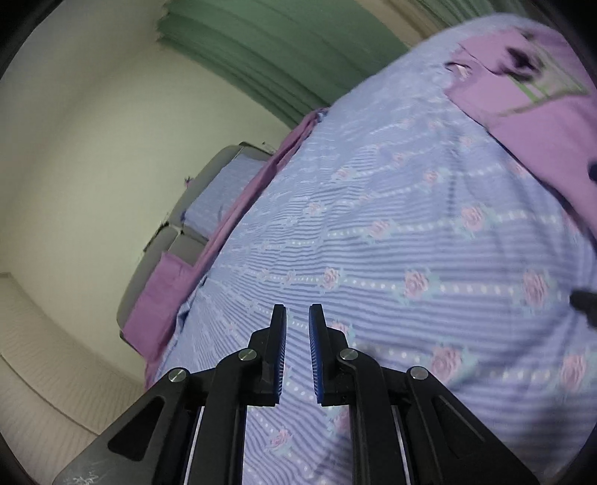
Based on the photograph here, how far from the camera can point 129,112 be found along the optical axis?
5.682 feet

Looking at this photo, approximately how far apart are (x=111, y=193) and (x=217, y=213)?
1188 millimetres

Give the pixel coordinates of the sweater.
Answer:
(541, 123)

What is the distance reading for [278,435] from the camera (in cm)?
18.4

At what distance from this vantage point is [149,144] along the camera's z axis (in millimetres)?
1889

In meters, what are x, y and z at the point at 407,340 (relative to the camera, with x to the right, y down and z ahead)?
(0.092, 0.074, 0.164)

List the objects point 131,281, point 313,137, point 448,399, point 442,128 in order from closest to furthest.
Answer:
point 448,399, point 442,128, point 313,137, point 131,281

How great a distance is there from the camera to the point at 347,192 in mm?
373

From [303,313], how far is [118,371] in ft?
6.889

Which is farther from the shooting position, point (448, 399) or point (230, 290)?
point (230, 290)

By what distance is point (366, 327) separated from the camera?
0.203 metres

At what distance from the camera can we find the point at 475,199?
17.0cm

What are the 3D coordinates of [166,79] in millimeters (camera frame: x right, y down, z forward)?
(-1645, -2184, 1930)

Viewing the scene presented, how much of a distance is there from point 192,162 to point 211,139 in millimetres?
364

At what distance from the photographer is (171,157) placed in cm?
201.9

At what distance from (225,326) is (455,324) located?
44.0cm

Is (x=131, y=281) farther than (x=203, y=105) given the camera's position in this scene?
No

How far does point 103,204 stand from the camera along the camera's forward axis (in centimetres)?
159.8
